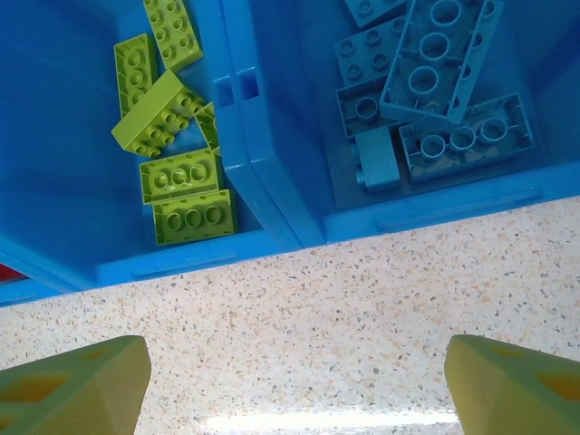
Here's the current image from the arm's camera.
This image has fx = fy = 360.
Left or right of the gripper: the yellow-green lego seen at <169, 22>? Left
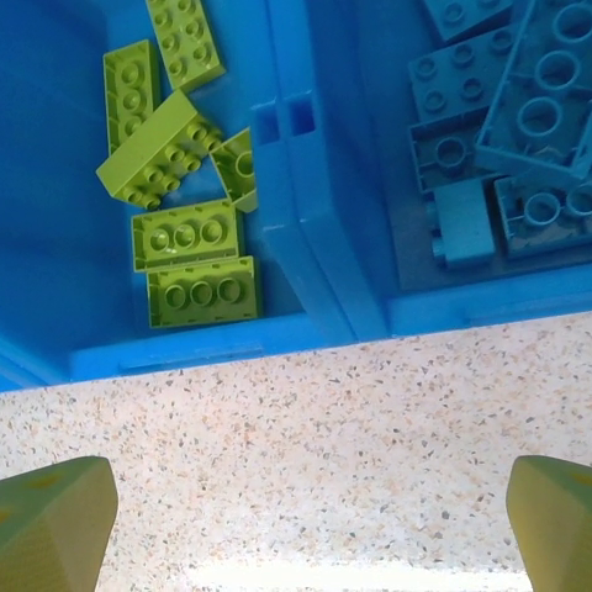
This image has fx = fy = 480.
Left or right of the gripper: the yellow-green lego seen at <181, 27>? Left
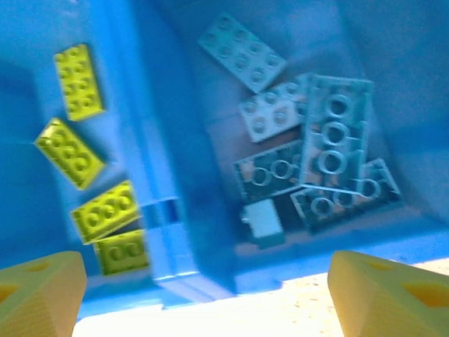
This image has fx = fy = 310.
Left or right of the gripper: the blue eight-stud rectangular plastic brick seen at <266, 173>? Right
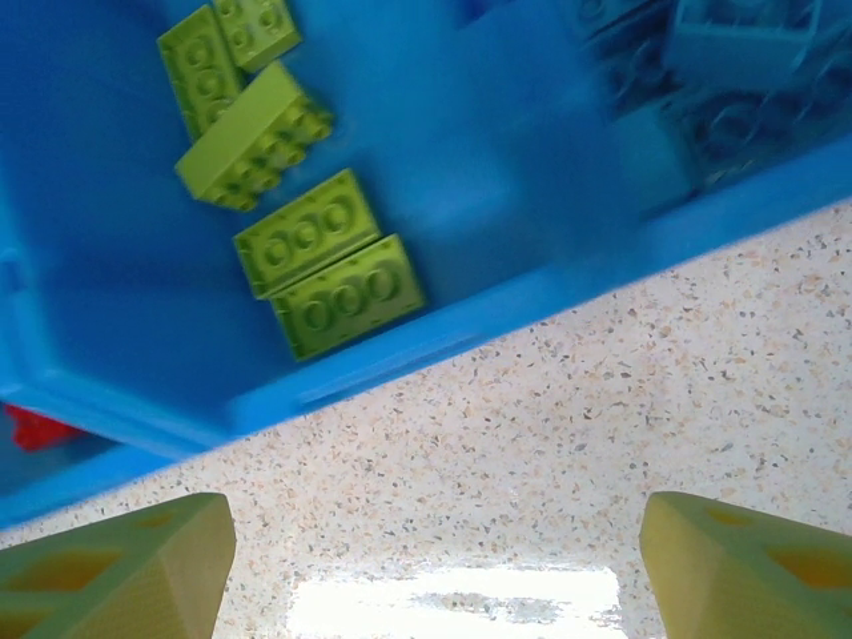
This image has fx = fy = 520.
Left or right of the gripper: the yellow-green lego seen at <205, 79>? Left
